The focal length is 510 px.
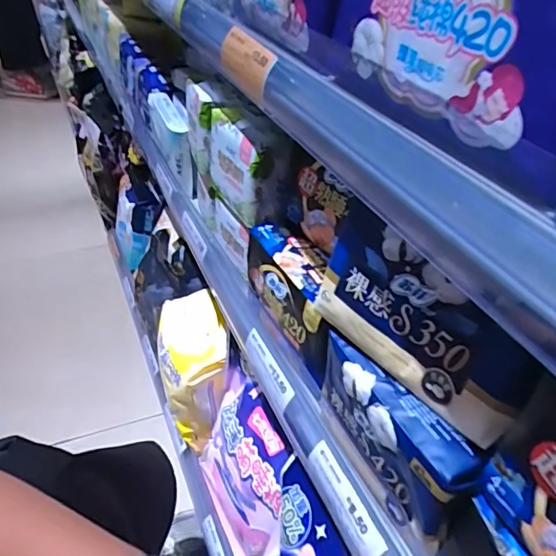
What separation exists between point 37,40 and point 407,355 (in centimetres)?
196.3

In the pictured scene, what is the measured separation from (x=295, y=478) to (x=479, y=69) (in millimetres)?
371

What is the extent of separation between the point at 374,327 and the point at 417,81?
15.2cm

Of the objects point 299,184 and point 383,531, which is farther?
point 299,184

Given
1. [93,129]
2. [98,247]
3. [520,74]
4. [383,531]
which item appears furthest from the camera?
[98,247]

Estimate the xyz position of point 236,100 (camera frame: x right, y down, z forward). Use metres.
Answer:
(-0.043, -0.187, 0.540)

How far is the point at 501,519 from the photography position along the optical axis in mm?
266

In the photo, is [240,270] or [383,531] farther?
[240,270]

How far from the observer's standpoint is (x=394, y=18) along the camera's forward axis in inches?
10.06

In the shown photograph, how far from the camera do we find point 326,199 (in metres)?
0.424

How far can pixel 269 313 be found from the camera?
47.7 cm

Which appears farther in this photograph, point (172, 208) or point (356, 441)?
point (172, 208)

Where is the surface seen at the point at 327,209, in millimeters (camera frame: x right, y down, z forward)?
(41, -57, 426)

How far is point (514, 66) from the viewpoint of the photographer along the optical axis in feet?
0.661

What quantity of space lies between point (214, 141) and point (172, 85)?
0.296 meters

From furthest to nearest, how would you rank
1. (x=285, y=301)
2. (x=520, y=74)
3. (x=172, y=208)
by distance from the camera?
1. (x=172, y=208)
2. (x=285, y=301)
3. (x=520, y=74)

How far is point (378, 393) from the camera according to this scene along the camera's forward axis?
0.330 m

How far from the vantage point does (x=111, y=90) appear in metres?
1.039

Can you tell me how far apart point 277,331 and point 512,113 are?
11.81 inches

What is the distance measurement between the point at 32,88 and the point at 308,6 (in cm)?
193.0

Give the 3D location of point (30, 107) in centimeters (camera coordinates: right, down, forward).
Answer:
(-93.6, -64.3, 194.2)

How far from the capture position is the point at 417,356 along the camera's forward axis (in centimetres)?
31.4

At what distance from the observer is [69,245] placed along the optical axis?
134.6 cm
